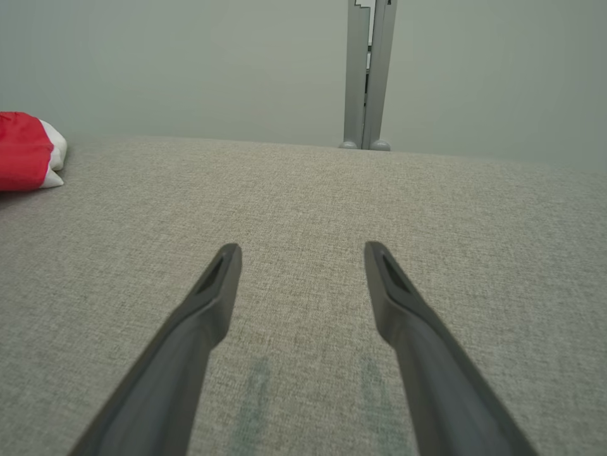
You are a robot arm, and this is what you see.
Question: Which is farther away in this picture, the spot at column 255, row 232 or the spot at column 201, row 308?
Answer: The spot at column 255, row 232

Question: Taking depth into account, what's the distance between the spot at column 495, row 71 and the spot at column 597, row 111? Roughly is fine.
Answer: 16 centimeters

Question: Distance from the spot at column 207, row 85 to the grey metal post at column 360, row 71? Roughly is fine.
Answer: 26 centimeters

